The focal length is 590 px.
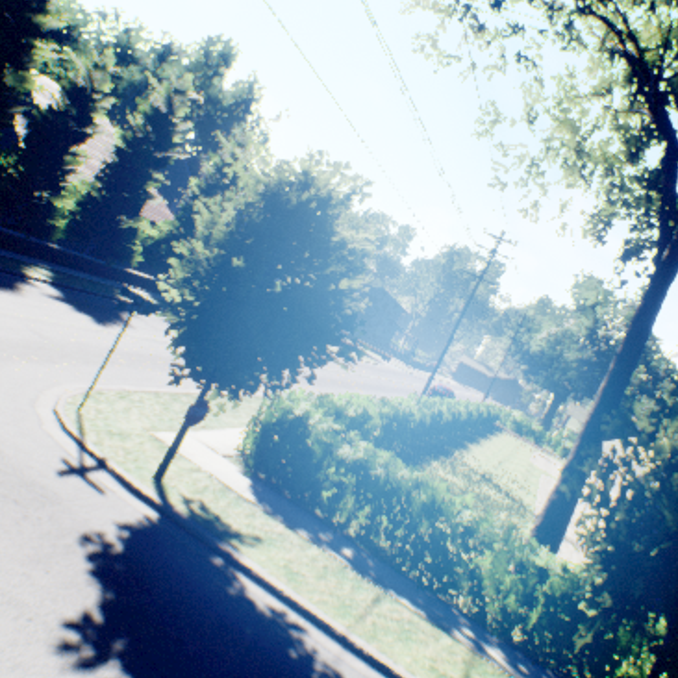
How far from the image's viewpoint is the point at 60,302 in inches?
822

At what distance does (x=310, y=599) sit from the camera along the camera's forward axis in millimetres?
9456

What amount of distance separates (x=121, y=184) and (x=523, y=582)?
86.5 ft

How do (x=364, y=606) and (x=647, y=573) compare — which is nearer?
(x=647, y=573)

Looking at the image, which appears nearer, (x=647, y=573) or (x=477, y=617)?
(x=647, y=573)

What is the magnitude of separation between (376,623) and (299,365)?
4.13 metres

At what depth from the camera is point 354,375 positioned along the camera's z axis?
142 feet

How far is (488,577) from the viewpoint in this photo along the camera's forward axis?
11294 millimetres

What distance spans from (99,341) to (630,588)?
15539mm

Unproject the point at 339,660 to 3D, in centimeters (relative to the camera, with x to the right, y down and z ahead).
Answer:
(8, 424, 852)

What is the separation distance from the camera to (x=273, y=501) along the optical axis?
1254 cm

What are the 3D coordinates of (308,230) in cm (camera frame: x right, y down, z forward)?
(-49, -195, 1043)

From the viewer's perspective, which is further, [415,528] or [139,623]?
[415,528]

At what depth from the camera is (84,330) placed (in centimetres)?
1884

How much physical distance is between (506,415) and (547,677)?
57096 mm

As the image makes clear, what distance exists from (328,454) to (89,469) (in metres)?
5.01

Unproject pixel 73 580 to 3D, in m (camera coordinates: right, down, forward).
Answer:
(-3.00, 2.72, 7.61)

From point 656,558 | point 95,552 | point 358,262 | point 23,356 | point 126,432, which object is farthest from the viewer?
point 23,356

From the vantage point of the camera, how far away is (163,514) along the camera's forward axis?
10.2 meters

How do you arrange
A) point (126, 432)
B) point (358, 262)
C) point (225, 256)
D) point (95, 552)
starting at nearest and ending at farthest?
1. point (95, 552)
2. point (225, 256)
3. point (358, 262)
4. point (126, 432)

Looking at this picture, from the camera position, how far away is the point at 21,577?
7.27m

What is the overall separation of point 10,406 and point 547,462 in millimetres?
46810

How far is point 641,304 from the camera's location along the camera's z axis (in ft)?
44.6
